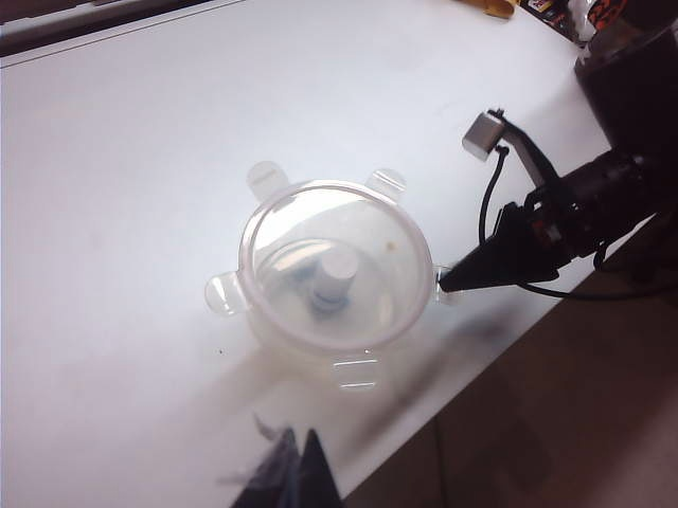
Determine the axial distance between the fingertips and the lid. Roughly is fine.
About 284 millimetres.
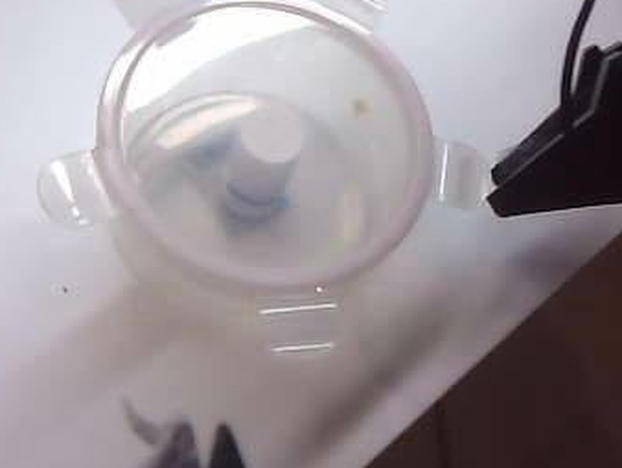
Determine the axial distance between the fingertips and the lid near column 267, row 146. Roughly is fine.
About 264 millimetres.
